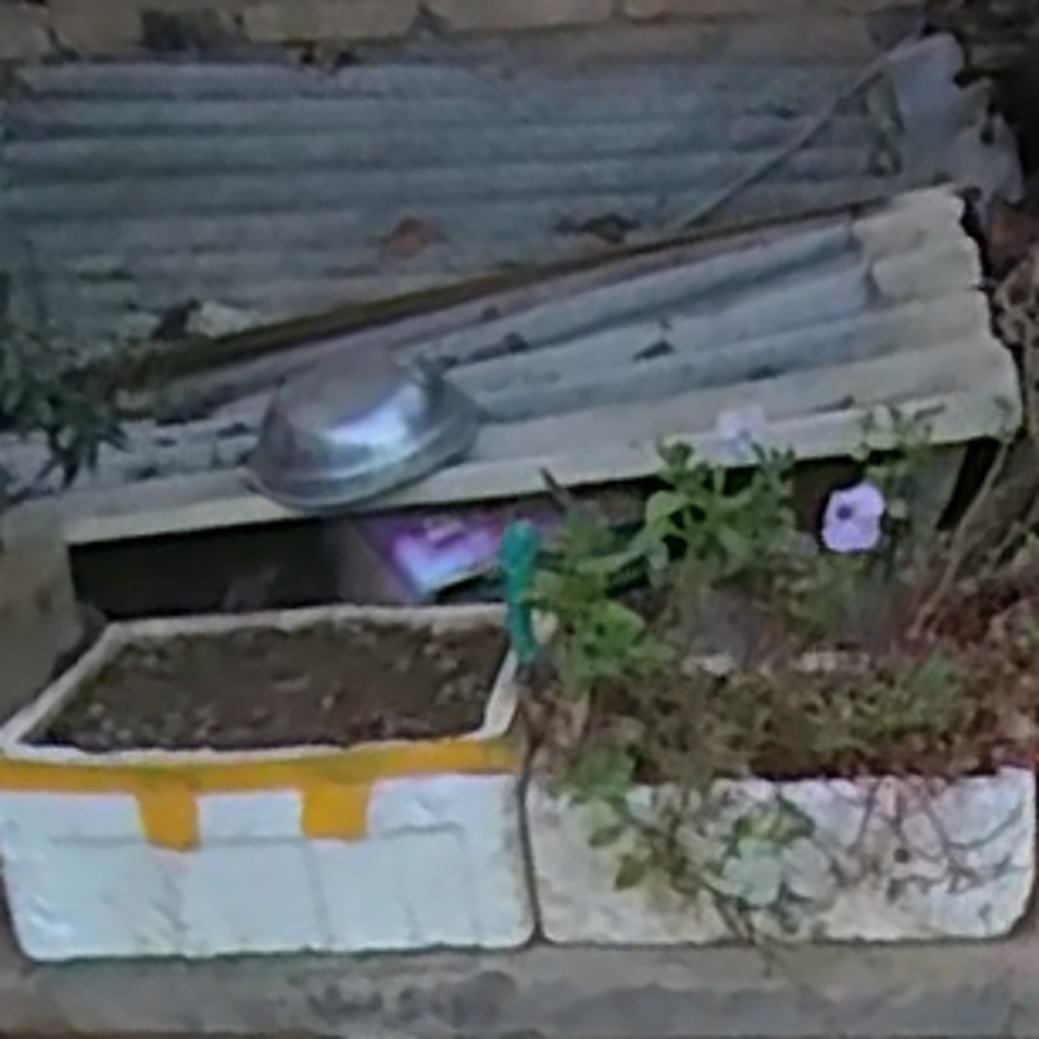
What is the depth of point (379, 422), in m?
1.689
